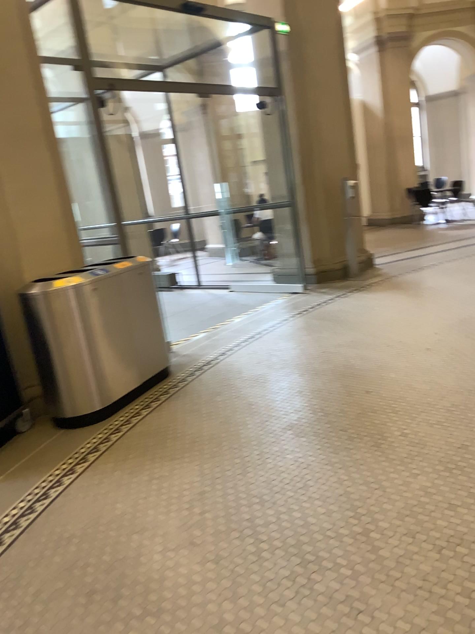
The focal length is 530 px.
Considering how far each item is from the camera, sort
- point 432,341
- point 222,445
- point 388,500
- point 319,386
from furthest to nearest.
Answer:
point 432,341 > point 319,386 > point 222,445 > point 388,500

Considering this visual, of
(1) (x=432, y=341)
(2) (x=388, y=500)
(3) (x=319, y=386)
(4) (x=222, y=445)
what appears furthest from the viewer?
(1) (x=432, y=341)

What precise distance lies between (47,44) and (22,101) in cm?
71

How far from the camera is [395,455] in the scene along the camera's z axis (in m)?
2.65

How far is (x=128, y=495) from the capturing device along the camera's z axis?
267 cm

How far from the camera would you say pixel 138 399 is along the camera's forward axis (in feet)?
12.9

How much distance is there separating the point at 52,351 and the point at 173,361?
4.53 ft

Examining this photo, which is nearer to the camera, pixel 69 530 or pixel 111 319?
pixel 69 530

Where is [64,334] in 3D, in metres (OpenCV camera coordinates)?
(-1.14, 0.13, 3.45)

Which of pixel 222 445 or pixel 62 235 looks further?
pixel 62 235

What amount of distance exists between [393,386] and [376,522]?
142 centimetres

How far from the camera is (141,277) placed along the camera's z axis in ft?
13.3

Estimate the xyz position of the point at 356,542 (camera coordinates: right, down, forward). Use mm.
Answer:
(467, 899, 2080)

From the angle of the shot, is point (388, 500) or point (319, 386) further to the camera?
point (319, 386)

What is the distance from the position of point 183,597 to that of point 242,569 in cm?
24

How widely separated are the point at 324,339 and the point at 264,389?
1097 millimetres

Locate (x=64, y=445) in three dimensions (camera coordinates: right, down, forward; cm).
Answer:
(-112, 84, 337)

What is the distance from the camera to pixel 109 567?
85.1 inches

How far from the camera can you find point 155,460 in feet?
9.80

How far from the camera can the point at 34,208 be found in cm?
394

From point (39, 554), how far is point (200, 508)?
729mm

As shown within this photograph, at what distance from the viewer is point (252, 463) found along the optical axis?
279 centimetres

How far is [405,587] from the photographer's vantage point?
1.83 m
